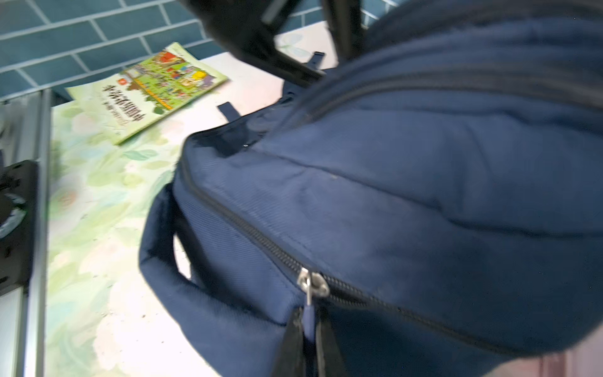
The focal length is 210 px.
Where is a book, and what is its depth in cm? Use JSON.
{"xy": [126, 101], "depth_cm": 40.9}
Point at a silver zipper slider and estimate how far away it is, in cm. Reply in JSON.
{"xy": [315, 284], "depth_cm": 8.8}
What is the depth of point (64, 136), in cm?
36.9
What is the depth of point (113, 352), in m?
0.214
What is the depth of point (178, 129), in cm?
37.4
